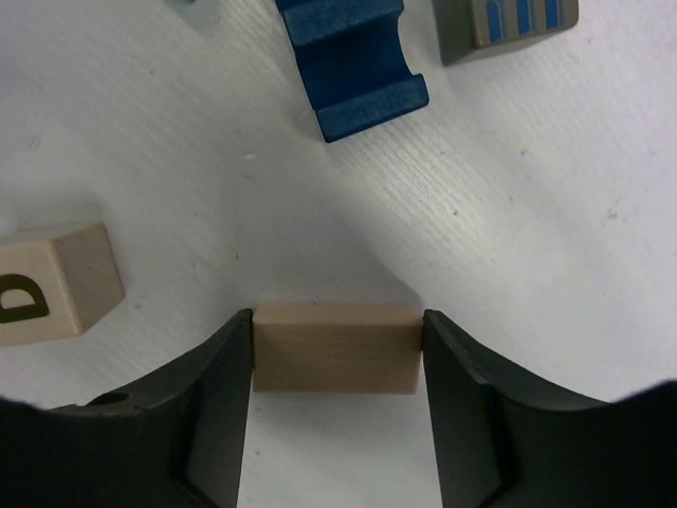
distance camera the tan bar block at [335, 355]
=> Estimated at 14 cm.
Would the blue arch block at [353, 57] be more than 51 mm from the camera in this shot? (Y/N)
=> Y.
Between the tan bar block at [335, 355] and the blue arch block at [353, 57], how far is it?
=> Roughly 9 cm in a straight line.
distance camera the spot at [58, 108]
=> The spot at [58, 108] sits about 13 cm away.
